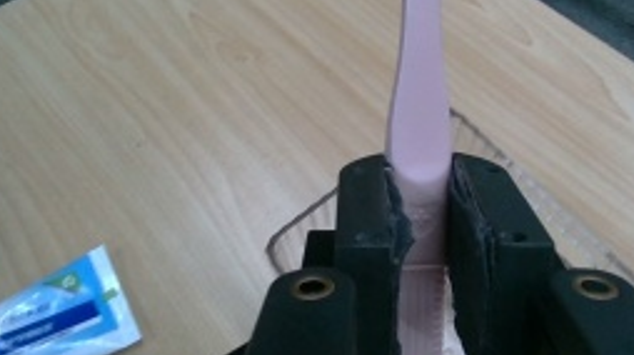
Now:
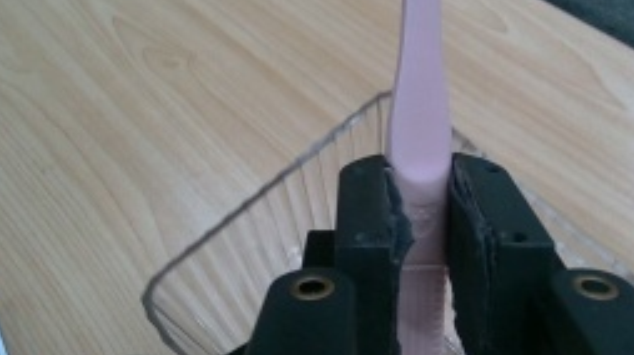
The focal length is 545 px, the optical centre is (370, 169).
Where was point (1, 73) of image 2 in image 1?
[98, 59]
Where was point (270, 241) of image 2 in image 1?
hidden
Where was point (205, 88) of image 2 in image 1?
[271, 81]
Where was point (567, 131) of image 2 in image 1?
[577, 135]
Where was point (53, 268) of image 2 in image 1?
[151, 226]
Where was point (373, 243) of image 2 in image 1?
on the gripper
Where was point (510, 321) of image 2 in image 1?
on the gripper
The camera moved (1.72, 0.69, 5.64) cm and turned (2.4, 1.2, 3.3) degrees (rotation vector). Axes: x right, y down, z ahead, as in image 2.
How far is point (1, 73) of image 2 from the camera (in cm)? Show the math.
Match in image 1: (98, 59)
Lens distortion: small
Without the rotation = (98, 59) rotated by (-2.4, -1.2, -3.3) degrees = (80, 98)
Shift in x = 80 − 1 = 79 px
Pixels from centre = 80 − 370 = -290 px
Depth = (focal length × move right − pixels from centre × move ahead) / shift = (545 × 1.72 − (-290) × 5.64) / 79 = (937.4 − (-1635.6)) / 79 = 2573 / 79 = 32.6 cm
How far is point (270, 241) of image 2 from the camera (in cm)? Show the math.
Match in image 1: hidden, so can't triangulate
Depth ≈ 16.0 cm
